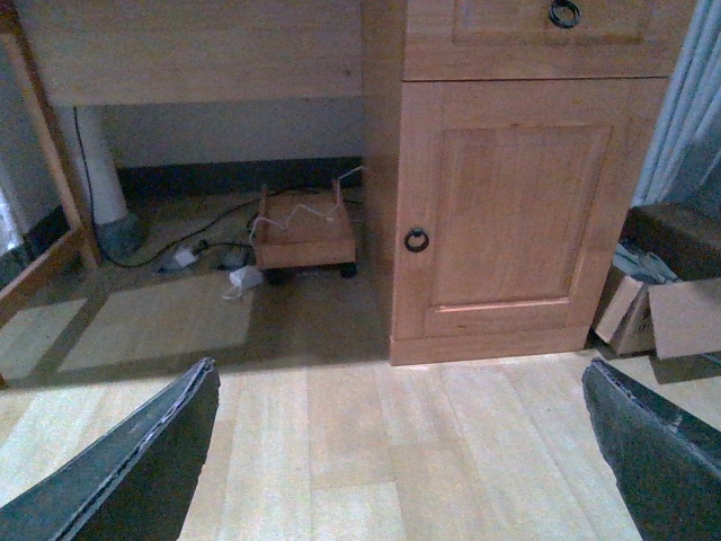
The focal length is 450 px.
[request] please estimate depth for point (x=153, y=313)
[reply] I'd say 110.7cm.
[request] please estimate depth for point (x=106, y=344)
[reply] I'd say 100.2cm.
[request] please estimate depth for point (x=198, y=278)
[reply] I'd say 124.5cm.
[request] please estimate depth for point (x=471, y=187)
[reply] I'd say 72.3cm.
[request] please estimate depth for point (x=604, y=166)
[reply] I'd say 72.4cm.
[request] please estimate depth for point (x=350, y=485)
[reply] I'd say 67.6cm.
